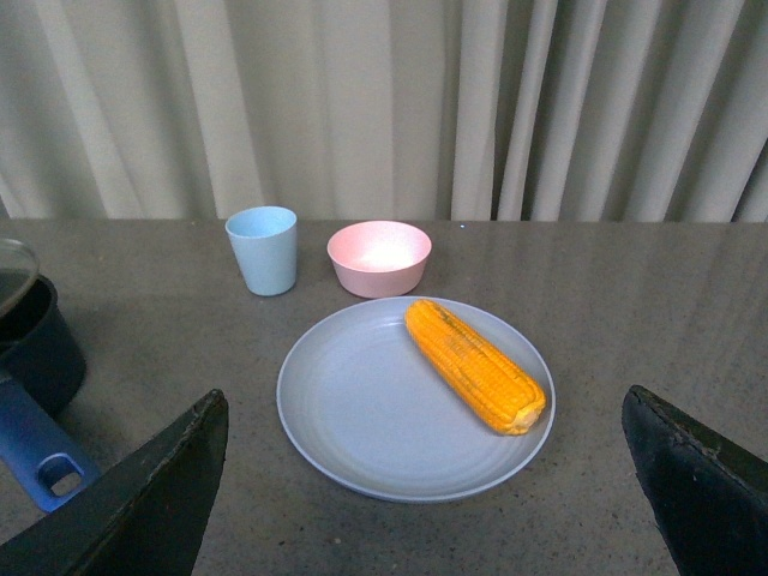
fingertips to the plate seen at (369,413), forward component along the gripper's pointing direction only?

21.7 cm

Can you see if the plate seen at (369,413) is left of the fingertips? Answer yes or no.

Yes

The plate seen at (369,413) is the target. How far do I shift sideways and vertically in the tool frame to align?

Left: 2.1 cm, down: 21.4 cm

